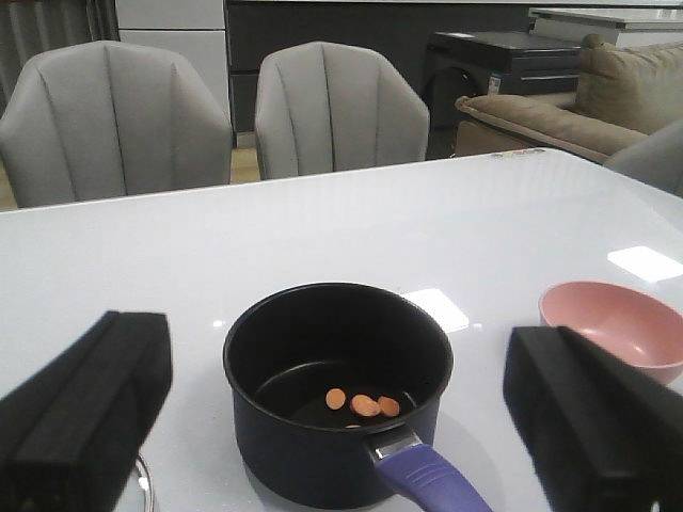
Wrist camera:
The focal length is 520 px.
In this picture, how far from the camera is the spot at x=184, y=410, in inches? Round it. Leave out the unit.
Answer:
17
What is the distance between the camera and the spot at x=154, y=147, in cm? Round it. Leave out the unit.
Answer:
119
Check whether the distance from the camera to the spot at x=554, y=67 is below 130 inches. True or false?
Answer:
true
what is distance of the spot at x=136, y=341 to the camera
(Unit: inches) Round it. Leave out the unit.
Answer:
4
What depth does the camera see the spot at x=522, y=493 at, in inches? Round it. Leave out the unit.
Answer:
15
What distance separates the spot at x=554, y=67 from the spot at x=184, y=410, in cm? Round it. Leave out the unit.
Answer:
190
